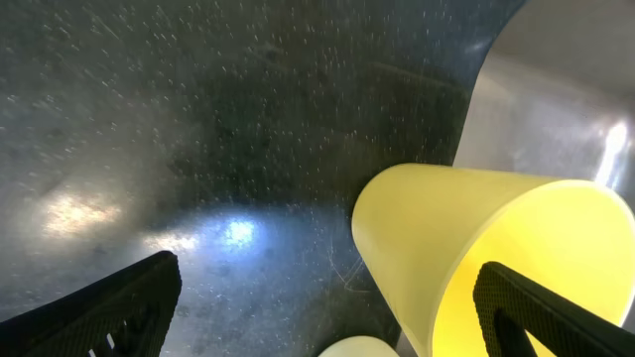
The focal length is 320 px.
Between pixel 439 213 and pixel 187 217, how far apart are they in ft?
0.346

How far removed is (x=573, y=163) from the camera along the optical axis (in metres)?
0.213

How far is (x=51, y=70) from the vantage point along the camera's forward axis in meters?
0.119

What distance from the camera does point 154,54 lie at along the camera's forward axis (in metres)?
0.128

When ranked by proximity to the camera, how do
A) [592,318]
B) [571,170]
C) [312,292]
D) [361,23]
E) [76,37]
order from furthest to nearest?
[571,170] > [312,292] > [361,23] > [76,37] > [592,318]

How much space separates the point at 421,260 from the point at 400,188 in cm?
4.3

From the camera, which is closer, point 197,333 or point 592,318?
point 592,318

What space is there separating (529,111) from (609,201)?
0.355ft

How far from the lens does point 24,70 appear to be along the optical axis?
0.383 feet

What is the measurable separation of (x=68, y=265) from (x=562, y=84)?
28.2 cm

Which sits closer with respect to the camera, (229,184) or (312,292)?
(229,184)

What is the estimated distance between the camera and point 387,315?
0.192 meters

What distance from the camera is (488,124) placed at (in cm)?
18.7

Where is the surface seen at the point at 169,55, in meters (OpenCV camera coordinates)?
(-0.057, -0.051, 0.130)

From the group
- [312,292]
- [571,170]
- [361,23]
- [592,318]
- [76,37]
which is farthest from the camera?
[571,170]

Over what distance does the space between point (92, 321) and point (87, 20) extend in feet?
0.371

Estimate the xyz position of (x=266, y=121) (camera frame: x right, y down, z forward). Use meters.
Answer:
(-0.020, -0.027, 0.147)

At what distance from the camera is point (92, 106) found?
12.5cm

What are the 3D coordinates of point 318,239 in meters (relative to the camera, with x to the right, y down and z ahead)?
(0.004, 0.031, 0.167)

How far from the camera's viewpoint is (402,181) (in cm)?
14.3

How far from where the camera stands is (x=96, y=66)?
12.3 centimetres

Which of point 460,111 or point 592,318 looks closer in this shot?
point 592,318

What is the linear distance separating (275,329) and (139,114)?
0.407ft
